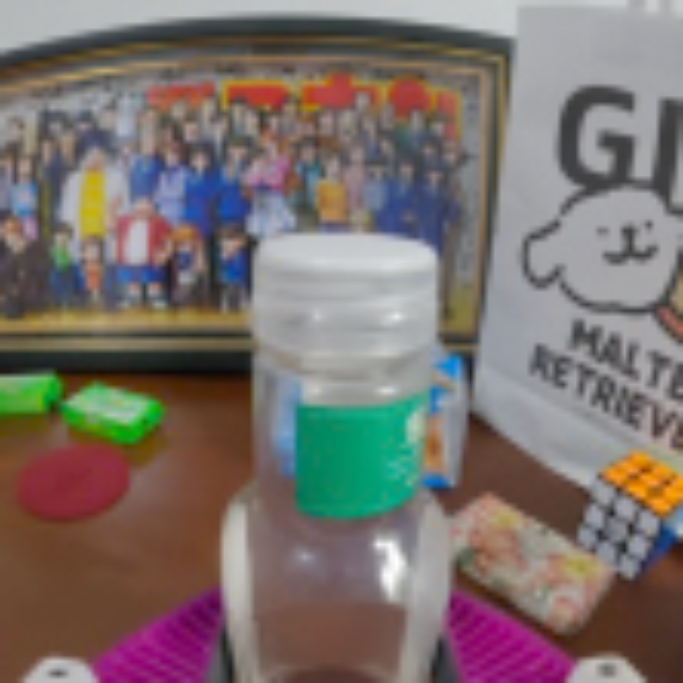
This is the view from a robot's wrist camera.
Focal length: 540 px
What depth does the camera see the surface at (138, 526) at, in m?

The depth is 0.312 m.

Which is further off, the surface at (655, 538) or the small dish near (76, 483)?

That would be the small dish near (76, 483).

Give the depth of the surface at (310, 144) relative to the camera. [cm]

Estimated at 47.8 cm.

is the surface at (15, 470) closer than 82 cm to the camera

yes

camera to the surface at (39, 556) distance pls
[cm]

Estimated at 27.3 cm.

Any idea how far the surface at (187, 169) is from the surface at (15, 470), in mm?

I get 305 mm.

